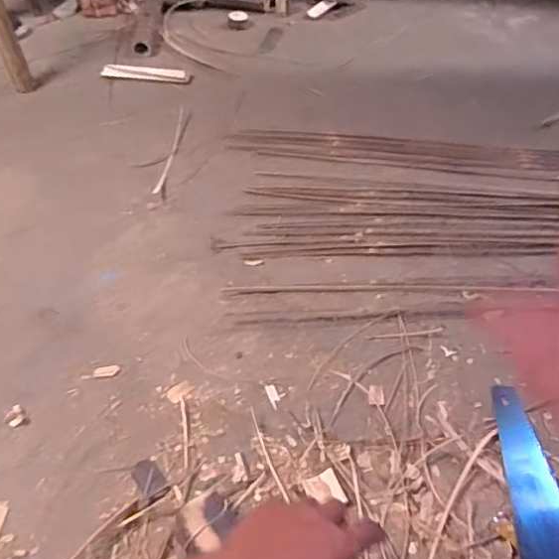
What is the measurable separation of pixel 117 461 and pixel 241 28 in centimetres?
141.3

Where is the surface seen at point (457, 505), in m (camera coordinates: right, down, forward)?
(0.257, 0.328, 0.822)

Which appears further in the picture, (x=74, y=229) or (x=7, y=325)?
(x=74, y=229)

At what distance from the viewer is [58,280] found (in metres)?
1.115

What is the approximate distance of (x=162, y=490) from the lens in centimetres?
83.3

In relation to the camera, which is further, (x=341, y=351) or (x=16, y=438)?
(x=341, y=351)

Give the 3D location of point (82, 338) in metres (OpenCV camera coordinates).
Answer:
(-0.344, 0.104, 1.013)

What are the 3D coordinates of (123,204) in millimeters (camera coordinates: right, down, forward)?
(-343, -164, 1291)

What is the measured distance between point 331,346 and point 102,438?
1.340 ft

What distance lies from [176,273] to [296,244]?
24.8 cm

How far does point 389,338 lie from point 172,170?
658mm

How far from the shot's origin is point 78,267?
3.747 ft

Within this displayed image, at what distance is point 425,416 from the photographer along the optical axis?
92.6 centimetres

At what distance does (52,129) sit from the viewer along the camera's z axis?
1.465 meters

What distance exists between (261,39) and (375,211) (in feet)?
2.557

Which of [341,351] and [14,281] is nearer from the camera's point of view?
[341,351]

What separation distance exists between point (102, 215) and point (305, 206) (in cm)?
43.7

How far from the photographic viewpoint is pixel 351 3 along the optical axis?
1921 millimetres

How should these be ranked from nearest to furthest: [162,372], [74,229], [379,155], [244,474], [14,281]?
[244,474], [162,372], [14,281], [74,229], [379,155]

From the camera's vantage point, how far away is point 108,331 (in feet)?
3.362

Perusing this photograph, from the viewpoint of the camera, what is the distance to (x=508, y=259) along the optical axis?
3.835 feet

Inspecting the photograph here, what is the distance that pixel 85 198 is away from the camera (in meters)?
1.304

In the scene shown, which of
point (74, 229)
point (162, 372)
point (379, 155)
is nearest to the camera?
point (162, 372)
